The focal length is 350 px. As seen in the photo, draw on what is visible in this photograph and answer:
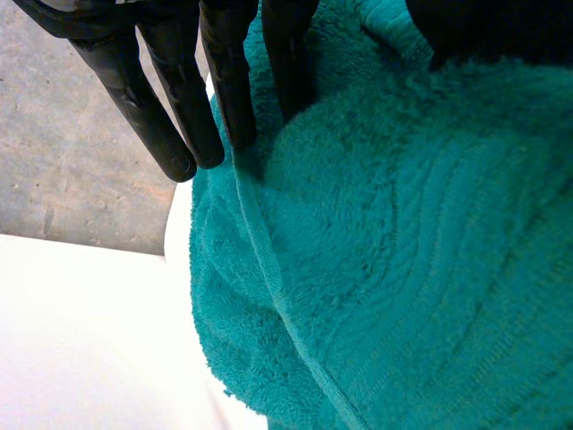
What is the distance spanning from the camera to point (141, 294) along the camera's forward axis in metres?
0.407

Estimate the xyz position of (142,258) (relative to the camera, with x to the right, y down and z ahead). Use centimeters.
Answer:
(-19.2, 5.4, 46.7)

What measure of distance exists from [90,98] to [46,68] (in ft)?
0.159

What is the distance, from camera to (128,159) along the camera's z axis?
1.430 ft

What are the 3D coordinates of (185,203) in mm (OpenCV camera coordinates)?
(-121, -17, 419)

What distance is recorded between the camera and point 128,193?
17.63 inches

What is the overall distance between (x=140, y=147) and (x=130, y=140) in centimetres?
1.4

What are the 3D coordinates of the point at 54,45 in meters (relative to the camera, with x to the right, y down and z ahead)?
(-0.249, -0.184, 0.371)

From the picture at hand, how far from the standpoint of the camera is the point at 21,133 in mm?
383

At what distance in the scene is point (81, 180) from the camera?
0.421 m

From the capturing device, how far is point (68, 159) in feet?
1.341

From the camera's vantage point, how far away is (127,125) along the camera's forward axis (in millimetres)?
424

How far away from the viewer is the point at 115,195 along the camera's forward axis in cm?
44.2

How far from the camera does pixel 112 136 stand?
0.420 m

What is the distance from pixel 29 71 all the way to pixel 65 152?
89 mm
